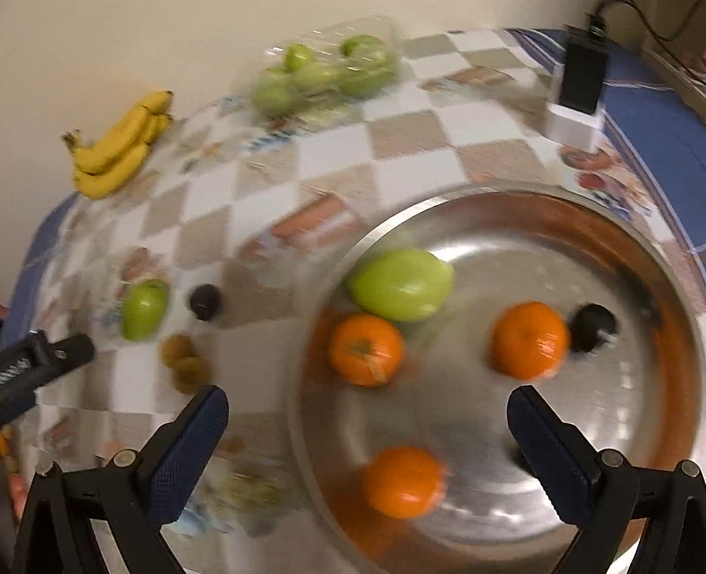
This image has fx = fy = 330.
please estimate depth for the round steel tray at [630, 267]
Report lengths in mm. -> 144mm
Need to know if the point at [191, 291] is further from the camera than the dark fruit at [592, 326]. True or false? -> true
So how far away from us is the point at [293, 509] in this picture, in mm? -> 158mm
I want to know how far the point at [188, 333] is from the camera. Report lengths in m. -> 0.235m
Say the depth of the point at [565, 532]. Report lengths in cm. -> 11.0cm
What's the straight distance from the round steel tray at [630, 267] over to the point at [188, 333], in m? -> 0.311m
